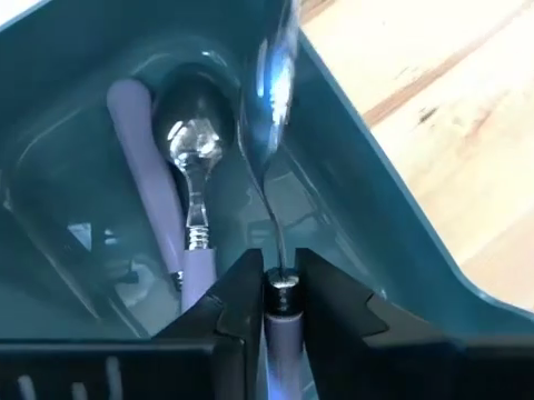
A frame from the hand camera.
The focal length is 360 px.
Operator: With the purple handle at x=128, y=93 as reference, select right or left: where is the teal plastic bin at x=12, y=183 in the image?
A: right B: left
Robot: B
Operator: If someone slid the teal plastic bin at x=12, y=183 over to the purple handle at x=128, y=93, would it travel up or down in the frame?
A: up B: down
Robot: A
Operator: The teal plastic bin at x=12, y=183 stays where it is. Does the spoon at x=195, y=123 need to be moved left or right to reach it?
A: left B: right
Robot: A
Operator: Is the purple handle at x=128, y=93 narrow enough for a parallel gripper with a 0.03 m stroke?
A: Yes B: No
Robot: A
